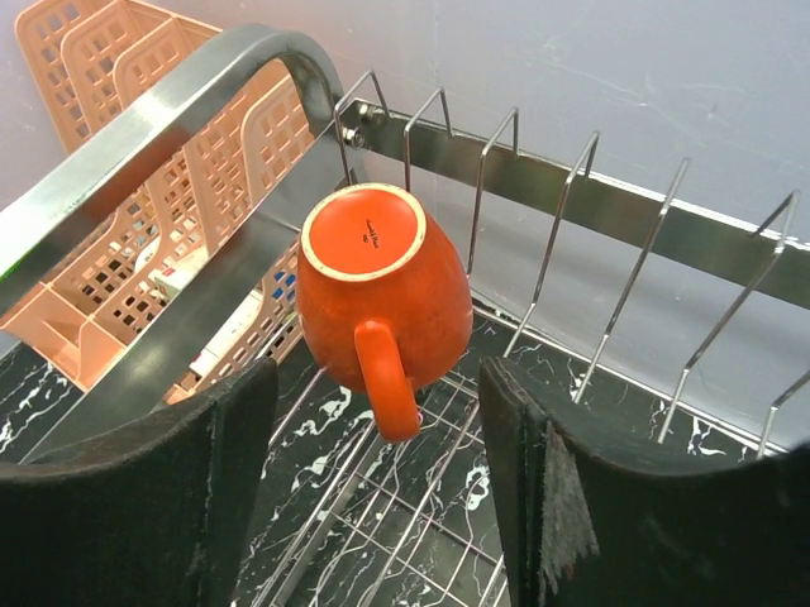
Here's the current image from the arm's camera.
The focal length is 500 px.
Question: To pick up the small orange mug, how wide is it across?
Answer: 6.9 cm

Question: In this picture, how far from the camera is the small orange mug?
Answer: 14.6 cm

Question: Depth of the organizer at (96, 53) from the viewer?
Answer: 48.3 cm

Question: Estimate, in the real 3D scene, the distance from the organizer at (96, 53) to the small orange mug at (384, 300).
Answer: 51.2 cm

